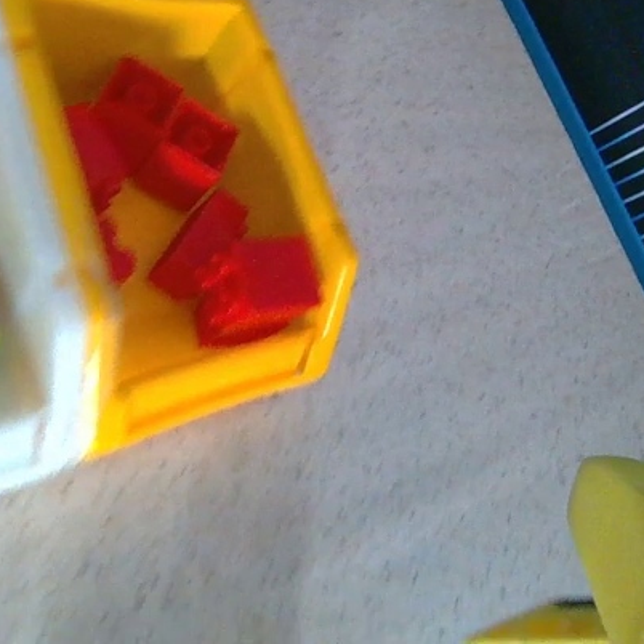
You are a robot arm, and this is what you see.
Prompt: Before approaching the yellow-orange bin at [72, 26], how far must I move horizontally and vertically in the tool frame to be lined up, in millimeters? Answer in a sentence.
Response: The sideways and vertical offset from the gripper's axis to the yellow-orange bin at [72, 26] is 80 millimetres left and 42 millimetres up.

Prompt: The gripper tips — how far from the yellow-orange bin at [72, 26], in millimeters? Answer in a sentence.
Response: Measured from the fingertips, the yellow-orange bin at [72, 26] is 223 millimetres away.

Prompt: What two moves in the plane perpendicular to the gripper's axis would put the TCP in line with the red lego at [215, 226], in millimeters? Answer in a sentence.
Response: The alignment correction needed for the red lego at [215, 226] in the gripper's own frame is 22 millimetres left and 45 millimetres down.

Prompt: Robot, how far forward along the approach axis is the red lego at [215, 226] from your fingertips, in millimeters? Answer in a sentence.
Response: Projected onto the approach axis, the distance from the fingertips to the red lego at [215, 226] comes to 197 millimetres.

